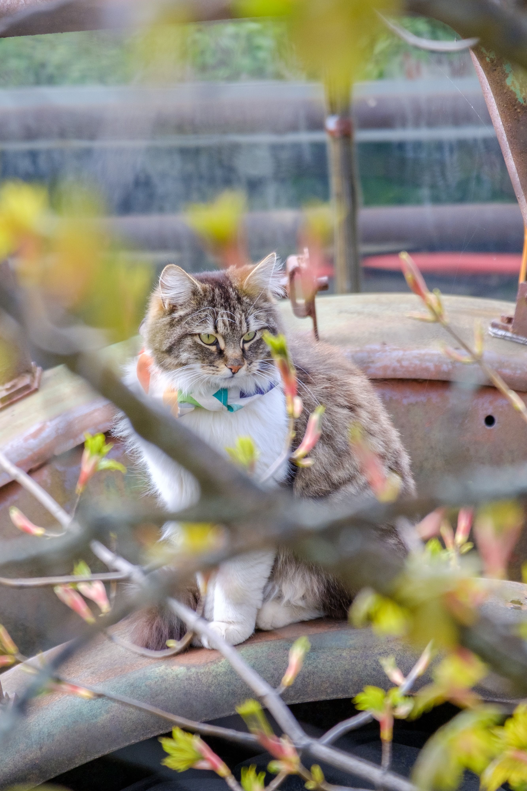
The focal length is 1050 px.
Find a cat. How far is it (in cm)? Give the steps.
Pixel: (256, 408)
Edge pixels: (227, 269), (281, 623)
Apparent span = sqrt((281 - 227)^2 + (623 - 269)^2) = 358 px
Actual span: about 35.9 cm
Depth = focal length * actual span / apparent span = 1050 * 35.9 / 358 = 105.3 cm
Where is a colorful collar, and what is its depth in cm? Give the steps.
Pixel: (193, 399)
Edge pixels: (140, 381), (272, 389)
Apparent span = sqrt((272 - 140)^2 + (389 - 381)^2) = 132 px
Actual span: about 13.1 cm
Depth = focal length * actual span / apparent span = 1050 * 13.1 / 132 = 104.2 cm
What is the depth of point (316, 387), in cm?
105.8
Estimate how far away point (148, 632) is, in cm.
103.2
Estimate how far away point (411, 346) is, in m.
1.190
